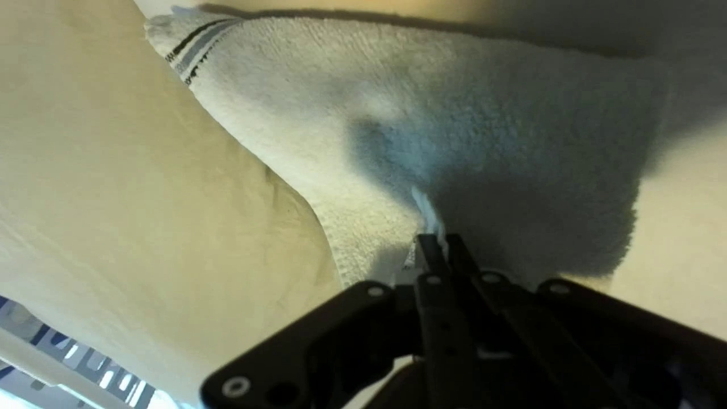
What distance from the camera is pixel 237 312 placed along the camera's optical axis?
16.61 inches

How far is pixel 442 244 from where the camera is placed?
0.157 meters

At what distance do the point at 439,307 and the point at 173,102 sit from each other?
0.966ft

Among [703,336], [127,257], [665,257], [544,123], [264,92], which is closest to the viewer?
[703,336]

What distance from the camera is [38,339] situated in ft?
1.874

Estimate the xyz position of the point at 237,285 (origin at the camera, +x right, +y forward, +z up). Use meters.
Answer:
(-0.124, 0.405, -0.076)

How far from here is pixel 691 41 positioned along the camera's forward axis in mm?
152

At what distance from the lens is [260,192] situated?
1.194ft

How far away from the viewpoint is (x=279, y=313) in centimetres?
42.5

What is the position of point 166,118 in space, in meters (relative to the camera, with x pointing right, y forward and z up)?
(-0.157, 0.328, 0.070)

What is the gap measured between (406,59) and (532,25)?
0.168ft

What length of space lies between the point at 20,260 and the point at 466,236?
1.492 feet

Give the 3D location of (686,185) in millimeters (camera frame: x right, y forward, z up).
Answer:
(141, 183, 10)

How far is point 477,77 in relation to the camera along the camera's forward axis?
15.8 centimetres

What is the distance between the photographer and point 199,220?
0.367 metres

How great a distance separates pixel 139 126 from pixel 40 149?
9.1 centimetres

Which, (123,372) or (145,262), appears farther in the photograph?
(123,372)

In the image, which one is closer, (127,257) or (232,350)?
(127,257)

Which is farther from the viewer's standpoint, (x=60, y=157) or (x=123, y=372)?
(x=123, y=372)

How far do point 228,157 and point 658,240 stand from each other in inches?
11.76

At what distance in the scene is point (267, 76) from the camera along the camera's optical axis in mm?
178

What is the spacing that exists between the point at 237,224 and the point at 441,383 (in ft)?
1.065

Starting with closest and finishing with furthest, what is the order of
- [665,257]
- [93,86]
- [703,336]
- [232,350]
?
1. [703,336]
2. [665,257]
3. [93,86]
4. [232,350]
